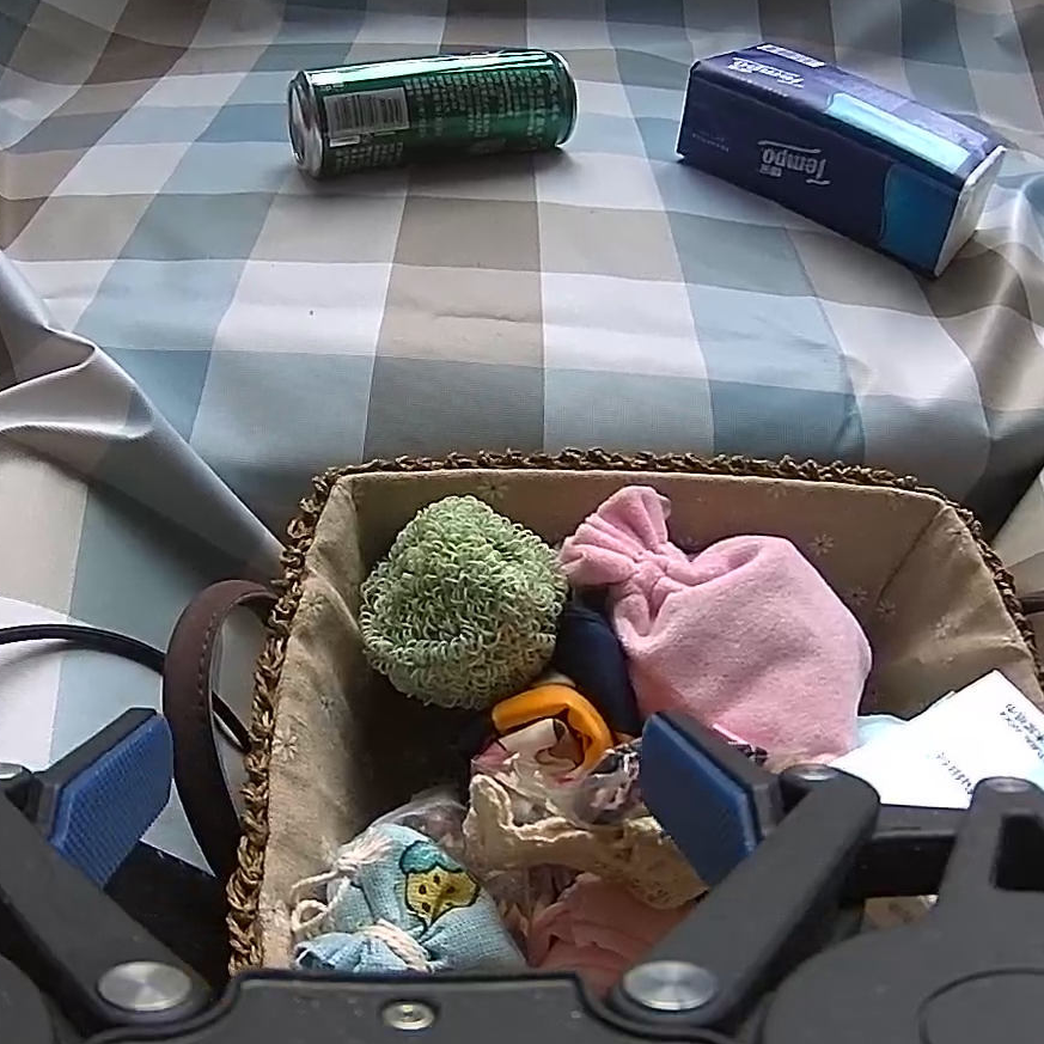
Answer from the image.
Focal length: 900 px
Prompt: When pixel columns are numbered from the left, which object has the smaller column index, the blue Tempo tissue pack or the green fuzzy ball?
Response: The green fuzzy ball.

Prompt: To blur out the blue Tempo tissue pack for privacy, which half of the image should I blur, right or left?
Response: Right.

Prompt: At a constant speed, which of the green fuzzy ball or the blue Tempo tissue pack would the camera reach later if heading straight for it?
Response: The blue Tempo tissue pack.

